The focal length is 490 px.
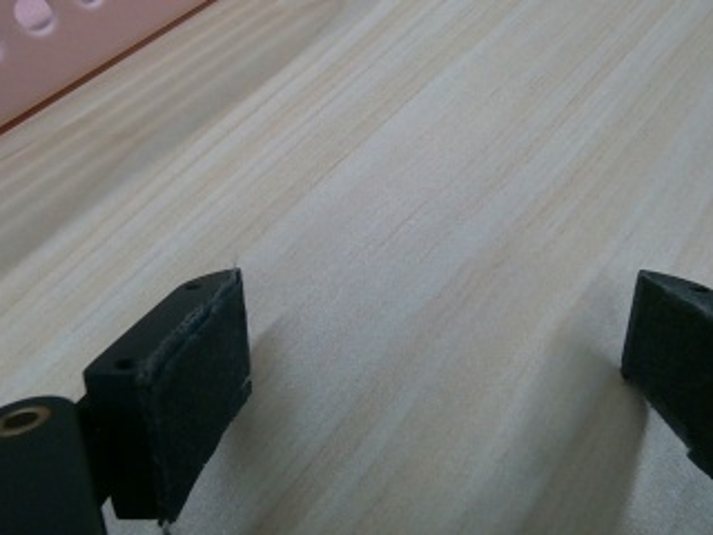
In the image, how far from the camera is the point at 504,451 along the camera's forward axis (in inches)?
3.73

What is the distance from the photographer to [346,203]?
125 millimetres

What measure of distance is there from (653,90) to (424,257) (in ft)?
0.30

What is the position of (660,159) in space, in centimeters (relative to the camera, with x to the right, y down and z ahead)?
(8.3, -3.0, 12.6)

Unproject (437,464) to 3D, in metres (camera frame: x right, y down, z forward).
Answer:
(0.016, 0.039, 0.095)

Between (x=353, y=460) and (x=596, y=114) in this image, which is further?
(x=596, y=114)

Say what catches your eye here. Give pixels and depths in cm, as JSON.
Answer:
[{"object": "bare wooden table", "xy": [457, 168], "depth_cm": 12.8}]

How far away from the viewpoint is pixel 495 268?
0.11 m

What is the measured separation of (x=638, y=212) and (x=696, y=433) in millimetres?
65

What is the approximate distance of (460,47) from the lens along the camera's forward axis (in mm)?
150

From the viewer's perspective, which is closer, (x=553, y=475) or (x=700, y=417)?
(x=700, y=417)

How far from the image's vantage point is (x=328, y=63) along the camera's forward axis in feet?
0.49

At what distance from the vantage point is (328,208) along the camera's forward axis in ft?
0.41

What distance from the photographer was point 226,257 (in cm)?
12.0

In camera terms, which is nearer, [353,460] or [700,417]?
[700,417]

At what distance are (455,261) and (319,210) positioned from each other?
1.45 inches

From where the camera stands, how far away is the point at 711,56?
14.3 cm
